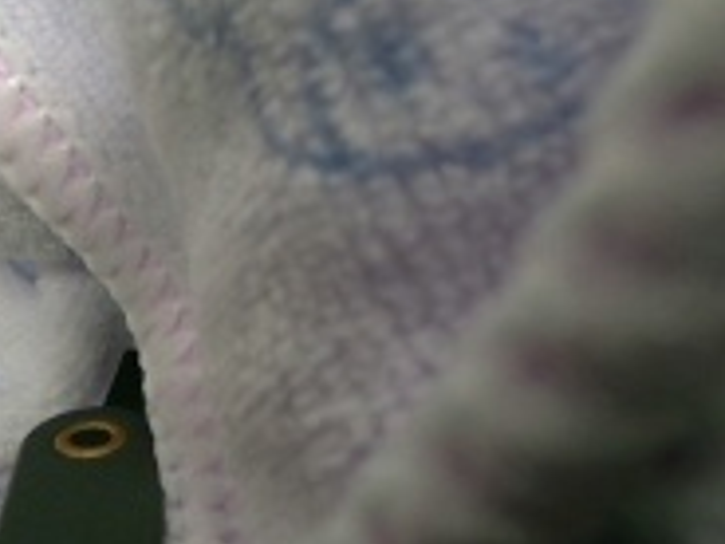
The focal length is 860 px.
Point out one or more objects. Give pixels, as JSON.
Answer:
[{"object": "cloth", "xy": [415, 116]}]

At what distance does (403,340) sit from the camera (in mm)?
57

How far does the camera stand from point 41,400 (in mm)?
96

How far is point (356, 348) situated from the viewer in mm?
59

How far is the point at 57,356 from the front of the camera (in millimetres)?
96
